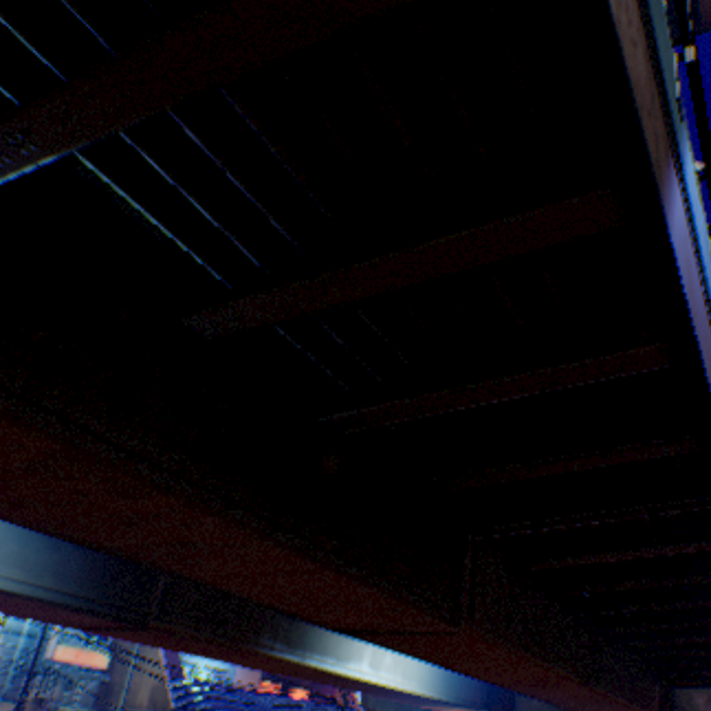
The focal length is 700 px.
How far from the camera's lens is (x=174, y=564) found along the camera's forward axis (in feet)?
23.6

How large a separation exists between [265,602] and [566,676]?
6656 mm

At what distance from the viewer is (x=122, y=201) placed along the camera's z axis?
5.08 metres

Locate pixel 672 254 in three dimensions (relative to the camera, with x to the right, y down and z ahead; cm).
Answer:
(203, -64, 429)

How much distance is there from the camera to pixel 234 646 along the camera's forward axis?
12895 mm

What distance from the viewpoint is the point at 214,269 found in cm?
537

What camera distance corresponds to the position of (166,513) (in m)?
5.60

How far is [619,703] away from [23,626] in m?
24.9

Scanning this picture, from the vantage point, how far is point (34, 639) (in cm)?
3063

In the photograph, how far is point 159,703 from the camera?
1301 inches

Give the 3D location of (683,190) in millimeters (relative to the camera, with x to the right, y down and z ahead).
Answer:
(2673, -1324, 5471)

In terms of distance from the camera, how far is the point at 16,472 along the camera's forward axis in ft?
16.9

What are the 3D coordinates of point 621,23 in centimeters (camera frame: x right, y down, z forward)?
(131, -160, 340)

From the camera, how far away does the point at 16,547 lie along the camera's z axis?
10010mm
